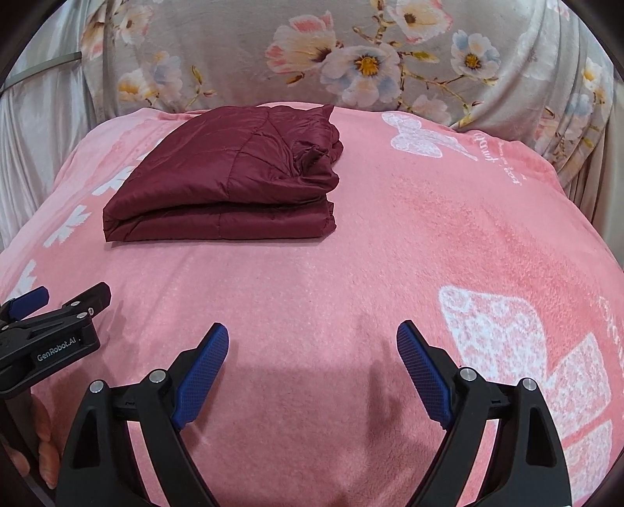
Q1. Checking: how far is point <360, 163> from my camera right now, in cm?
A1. 34.2 centimetres

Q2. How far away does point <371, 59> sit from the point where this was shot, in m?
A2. 0.447 metres

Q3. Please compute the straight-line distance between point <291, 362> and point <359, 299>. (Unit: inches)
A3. 2.6 inches

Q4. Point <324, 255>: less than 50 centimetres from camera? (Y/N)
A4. Y

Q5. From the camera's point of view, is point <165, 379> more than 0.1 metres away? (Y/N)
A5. N

